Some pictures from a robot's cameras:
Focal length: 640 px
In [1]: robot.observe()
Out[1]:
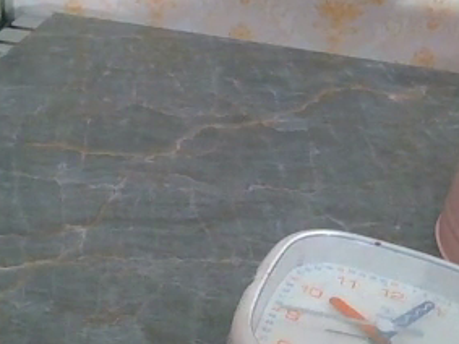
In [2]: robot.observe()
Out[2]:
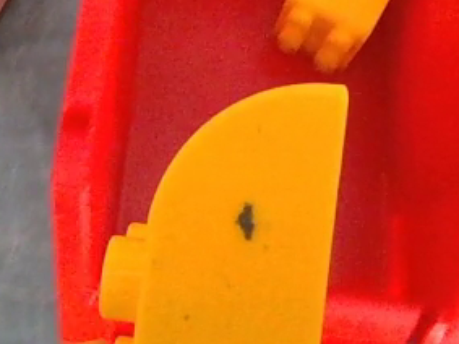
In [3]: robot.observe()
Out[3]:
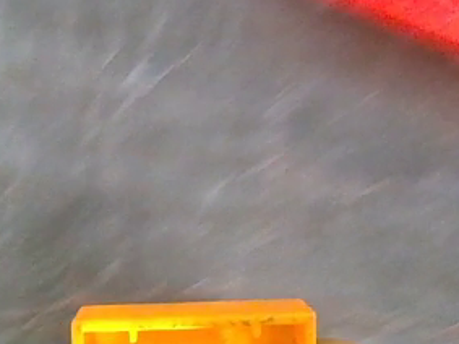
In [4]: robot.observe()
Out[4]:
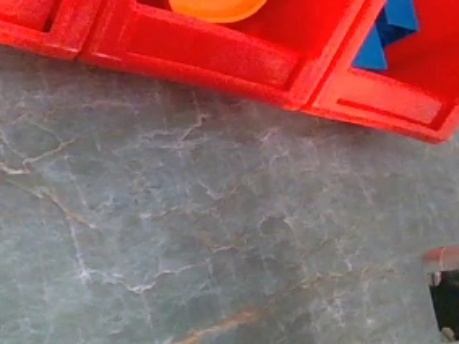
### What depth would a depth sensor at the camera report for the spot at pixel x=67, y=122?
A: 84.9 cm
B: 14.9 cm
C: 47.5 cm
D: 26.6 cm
D

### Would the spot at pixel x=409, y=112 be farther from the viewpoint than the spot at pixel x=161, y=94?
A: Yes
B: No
A

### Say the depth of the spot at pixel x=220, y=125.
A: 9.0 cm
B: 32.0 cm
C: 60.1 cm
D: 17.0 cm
B

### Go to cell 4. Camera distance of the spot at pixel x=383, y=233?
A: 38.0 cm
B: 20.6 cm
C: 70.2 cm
A

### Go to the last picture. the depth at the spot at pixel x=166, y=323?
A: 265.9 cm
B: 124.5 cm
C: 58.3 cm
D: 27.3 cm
D

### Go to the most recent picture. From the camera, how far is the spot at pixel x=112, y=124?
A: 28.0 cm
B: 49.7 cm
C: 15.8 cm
A

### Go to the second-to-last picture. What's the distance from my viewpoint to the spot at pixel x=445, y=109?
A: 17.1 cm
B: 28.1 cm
A

